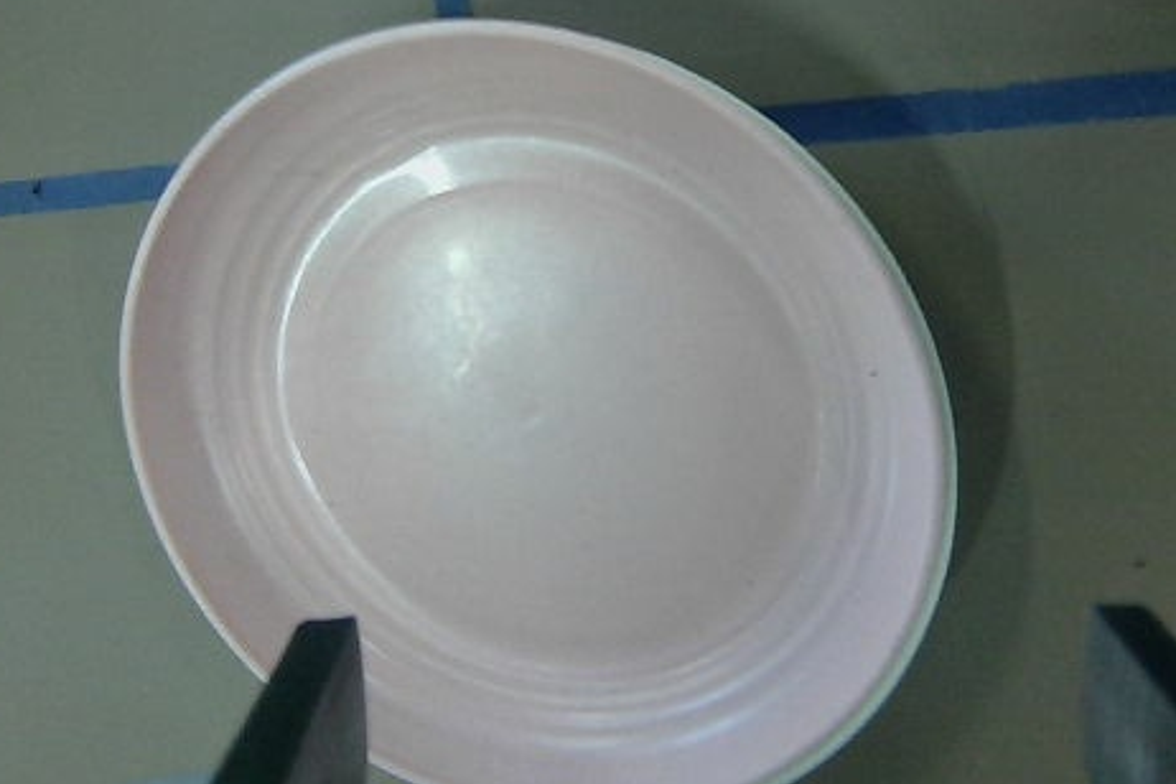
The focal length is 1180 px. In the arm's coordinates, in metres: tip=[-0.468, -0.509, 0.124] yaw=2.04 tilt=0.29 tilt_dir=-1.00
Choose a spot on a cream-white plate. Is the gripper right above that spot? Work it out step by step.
Cream-white plate: at (528, 367)
Spot straight below the gripper: (829, 385)
Gap right in the picture ≈ -0.078 m
Gap up in the picture ≈ -0.002 m
Picture right, in the arm's axes = (cos(yaw), sin(yaw)) = (cos(2.04), sin(2.04)) = (-0.452, 0.892)
Picture up, in the arm's axes = (-sin(yaw), cos(yaw)) = (-0.892, -0.452)
Move = gap right · picture right + gap up · picture up = -0.078 · (-0.452, 0.892) + (-0.002) · (-0.892, -0.452) = (0.037, -0.069) m
Goal = tip + move = (-0.468, -0.509) + (0.037, -0.069) = (-0.431, -0.578) m
Length of the move = √(0.037² + (-0.069)²) = 0.078 m
Lined up (within 0.02 m)? 0.078 ≥ 0.02, so no
